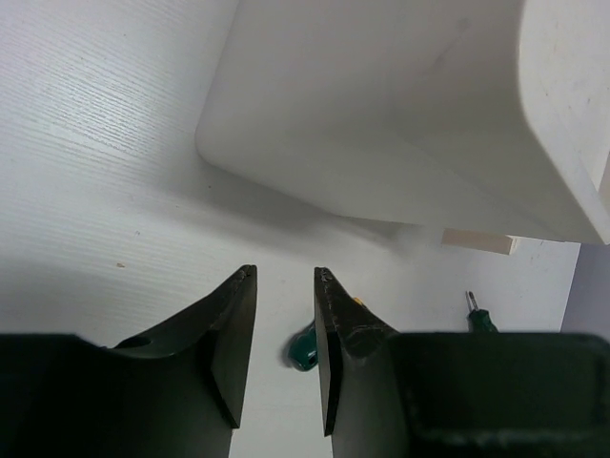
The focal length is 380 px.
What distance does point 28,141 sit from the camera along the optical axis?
10.55 inches

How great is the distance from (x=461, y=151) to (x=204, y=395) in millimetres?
130

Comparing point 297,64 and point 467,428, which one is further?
point 297,64

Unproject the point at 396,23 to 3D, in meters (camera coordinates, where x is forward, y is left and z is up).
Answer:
(0.139, -0.037, 0.078)

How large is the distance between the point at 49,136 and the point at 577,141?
0.344 m

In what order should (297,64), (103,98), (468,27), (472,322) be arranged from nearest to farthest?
(468,27)
(297,64)
(103,98)
(472,322)

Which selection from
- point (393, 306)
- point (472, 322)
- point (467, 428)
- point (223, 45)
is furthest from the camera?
point (472, 322)

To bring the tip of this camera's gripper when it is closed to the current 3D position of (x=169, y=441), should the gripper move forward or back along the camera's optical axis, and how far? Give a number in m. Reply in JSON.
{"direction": "back", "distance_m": 0.090}

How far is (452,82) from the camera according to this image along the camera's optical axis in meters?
0.117

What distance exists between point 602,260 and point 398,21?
0.888m

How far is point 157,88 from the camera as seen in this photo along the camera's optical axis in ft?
1.019

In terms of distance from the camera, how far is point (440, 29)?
12.0 centimetres

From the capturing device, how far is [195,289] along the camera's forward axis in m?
0.345

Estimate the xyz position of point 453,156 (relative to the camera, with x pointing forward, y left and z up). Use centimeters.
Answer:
(15.6, -6.5, 3.2)

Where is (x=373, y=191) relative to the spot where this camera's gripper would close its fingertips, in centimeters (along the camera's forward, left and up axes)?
(10.8, -5.7, 4.5)

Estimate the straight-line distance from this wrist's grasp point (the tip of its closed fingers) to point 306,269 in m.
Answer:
0.260

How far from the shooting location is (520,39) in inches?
3.93

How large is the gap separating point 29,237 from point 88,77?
0.420 ft

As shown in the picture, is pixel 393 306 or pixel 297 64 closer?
pixel 297 64

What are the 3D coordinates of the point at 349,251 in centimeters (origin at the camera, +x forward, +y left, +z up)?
(43.7, -6.0, -2.2)

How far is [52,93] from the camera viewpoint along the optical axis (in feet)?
0.896

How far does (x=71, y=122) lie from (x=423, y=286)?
0.445 meters

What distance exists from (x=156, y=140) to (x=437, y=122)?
0.251m

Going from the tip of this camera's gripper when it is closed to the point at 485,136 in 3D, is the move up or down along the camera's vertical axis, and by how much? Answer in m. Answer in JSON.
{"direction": "up", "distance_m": 0.050}

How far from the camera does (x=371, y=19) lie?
15.4cm

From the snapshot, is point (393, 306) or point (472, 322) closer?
point (393, 306)

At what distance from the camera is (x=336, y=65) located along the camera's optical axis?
16.8cm
